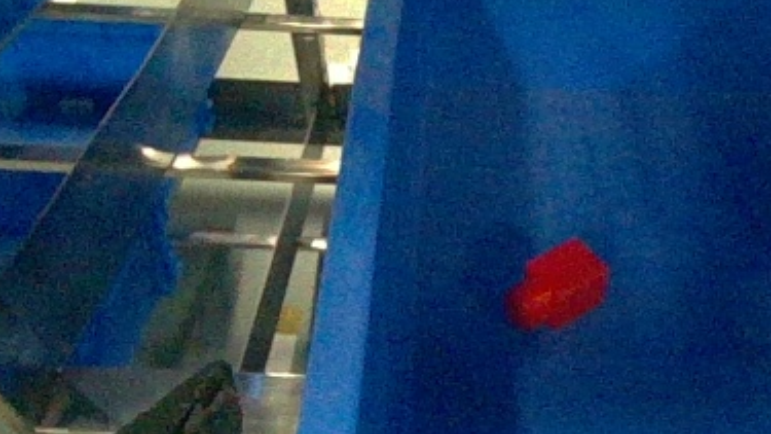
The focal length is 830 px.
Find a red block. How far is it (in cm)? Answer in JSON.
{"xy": [558, 284], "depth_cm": 46.4}
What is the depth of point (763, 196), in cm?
58.0
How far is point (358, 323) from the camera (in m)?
0.27
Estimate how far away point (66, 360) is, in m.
0.46
